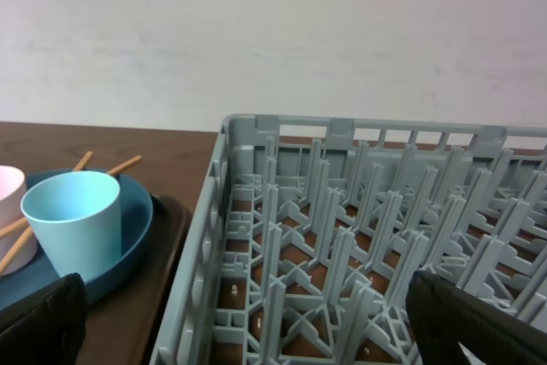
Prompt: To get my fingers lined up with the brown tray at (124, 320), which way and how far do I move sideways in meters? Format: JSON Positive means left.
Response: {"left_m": 0.097}

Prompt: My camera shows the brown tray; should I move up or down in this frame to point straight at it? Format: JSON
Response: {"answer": "down"}

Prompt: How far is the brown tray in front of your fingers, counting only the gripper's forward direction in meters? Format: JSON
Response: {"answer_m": 0.127}

